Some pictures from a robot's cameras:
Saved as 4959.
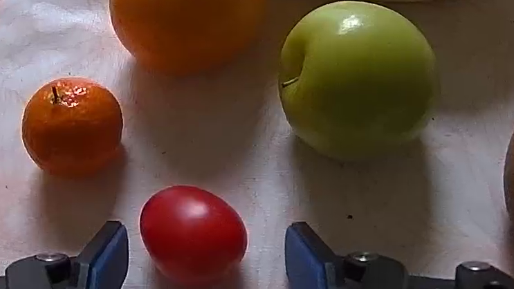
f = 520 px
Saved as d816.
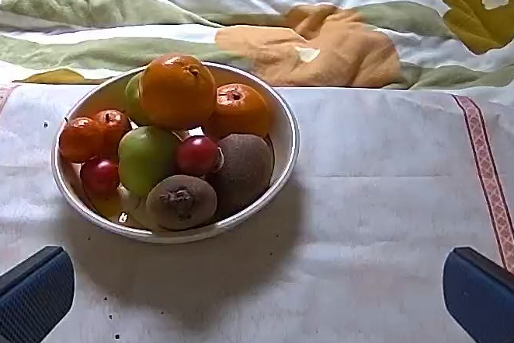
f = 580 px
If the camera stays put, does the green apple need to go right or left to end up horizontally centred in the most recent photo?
Right.
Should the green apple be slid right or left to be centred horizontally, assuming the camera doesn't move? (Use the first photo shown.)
Left.
